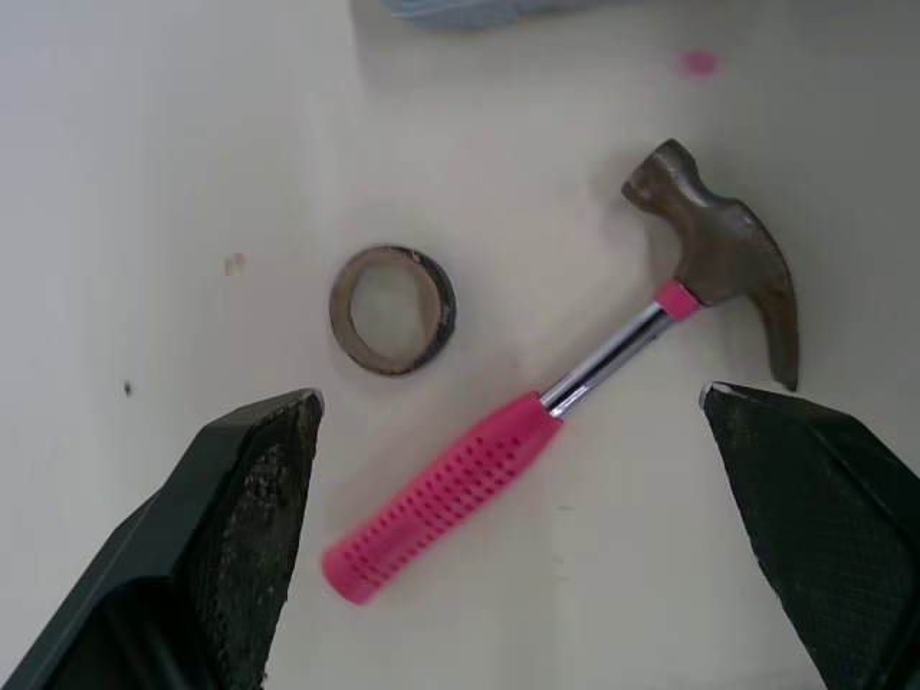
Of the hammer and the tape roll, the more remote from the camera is the tape roll.
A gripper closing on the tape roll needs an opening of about 4 cm.
